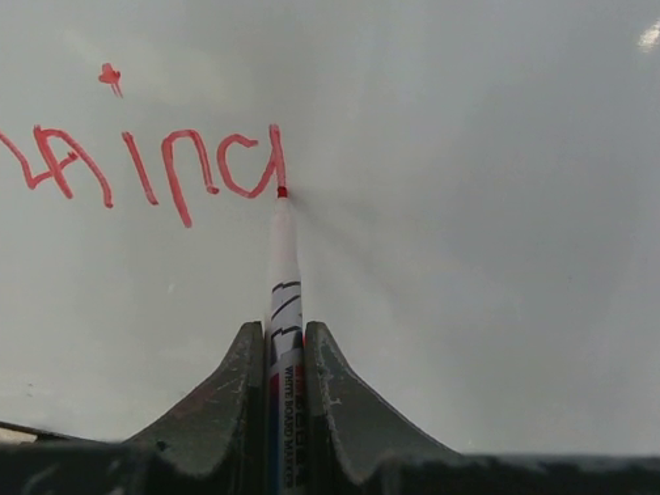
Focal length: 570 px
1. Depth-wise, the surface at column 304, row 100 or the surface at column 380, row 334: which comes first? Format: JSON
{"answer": "surface at column 304, row 100"}
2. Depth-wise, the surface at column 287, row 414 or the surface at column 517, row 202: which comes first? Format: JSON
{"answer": "surface at column 287, row 414"}
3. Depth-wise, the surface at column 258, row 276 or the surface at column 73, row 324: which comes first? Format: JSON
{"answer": "surface at column 258, row 276"}
